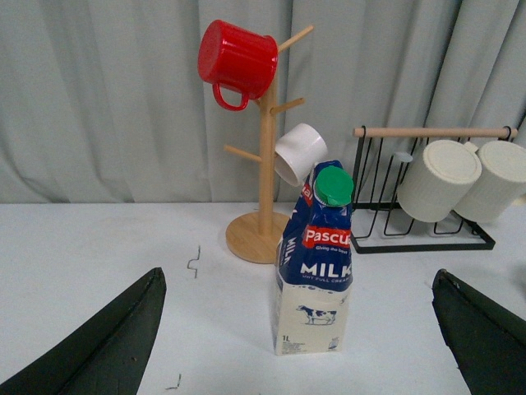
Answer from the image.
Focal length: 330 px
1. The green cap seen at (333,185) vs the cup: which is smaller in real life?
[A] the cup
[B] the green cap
B
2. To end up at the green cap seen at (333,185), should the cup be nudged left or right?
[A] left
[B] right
B
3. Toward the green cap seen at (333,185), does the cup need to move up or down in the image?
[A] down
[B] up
A
